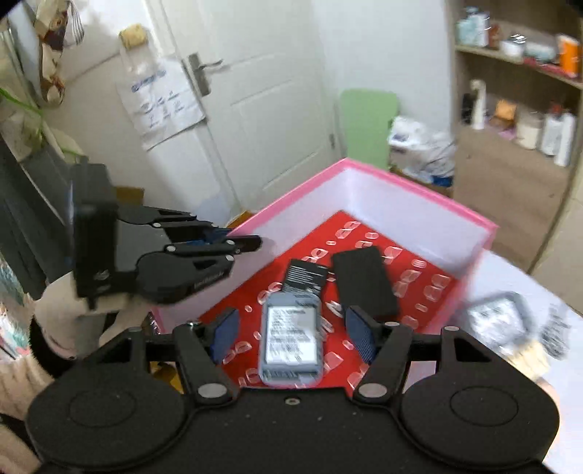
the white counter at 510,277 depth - 28.8 cm.
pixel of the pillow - Not visible.
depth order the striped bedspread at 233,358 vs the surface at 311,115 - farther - No striped bedspread in view.
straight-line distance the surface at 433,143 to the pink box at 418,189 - 99.5 cm.
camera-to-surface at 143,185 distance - 103.0 cm.
